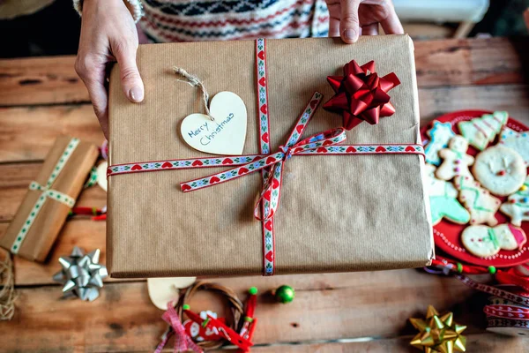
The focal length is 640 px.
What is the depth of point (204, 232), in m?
0.67
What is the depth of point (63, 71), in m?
0.98
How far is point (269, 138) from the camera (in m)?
0.68
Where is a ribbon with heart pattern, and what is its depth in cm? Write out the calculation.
Position in the image: (268, 158)
Opposite edges: (107, 174), (421, 145)
Span in pixels = sqrt((421 - 107)**2 + (174 - 145)**2) = 315 px
Actual span ~ 33.4 cm
Depth = focal length * actual span / span in pixels = 640 * 33.4 / 315 = 67.9 cm
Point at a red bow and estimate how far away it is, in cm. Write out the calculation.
Position in the image: (361, 94)
Opposite edges: (324, 105), (399, 84)
Span in pixels = sqrt((399 - 324)**2 + (105 - 84)**2) = 78 px
Actual span ~ 8.1 cm
Depth = focal length * actual span / span in pixels = 640 * 8.1 / 78 = 66.5 cm
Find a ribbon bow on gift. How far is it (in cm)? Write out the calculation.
Position in the image: (277, 161)
Opposite edges: (183, 191), (342, 129)
Span in pixels = sqrt((342 - 183)**2 + (191 - 129)**2) = 171 px
Actual span ~ 17.9 cm
Depth = focal length * actual span / span in pixels = 640 * 17.9 / 171 = 67.0 cm
